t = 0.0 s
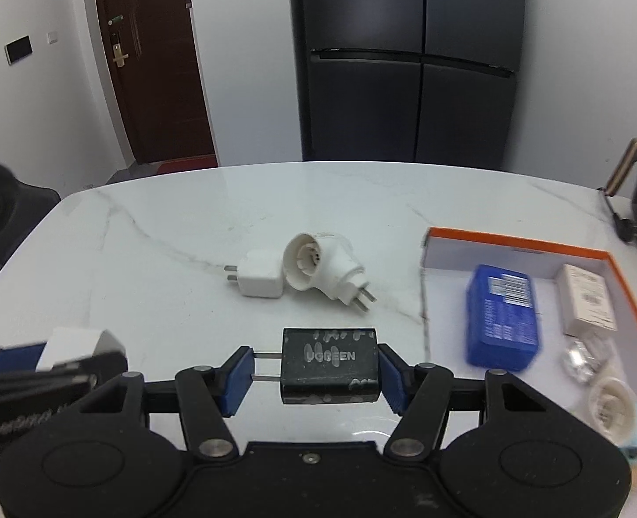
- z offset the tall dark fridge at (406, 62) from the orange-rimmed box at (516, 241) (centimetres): 72
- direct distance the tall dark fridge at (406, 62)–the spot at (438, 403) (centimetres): 123
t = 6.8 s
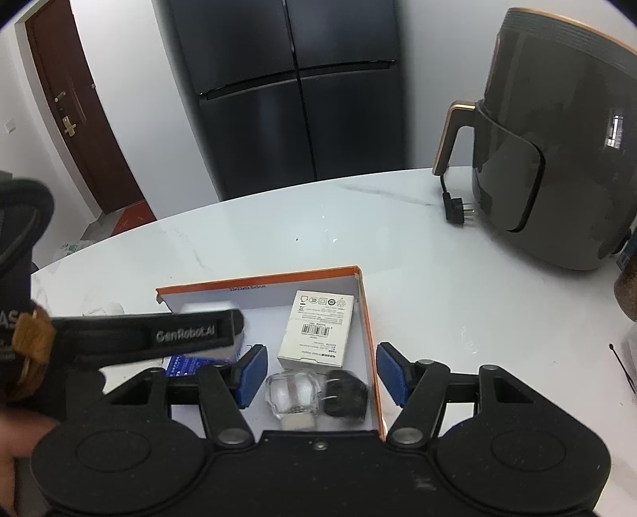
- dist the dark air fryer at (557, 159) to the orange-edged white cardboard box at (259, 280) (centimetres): 33
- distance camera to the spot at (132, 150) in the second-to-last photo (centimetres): 212
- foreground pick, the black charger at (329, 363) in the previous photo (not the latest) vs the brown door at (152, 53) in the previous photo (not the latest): black charger
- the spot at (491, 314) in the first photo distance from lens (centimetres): 23
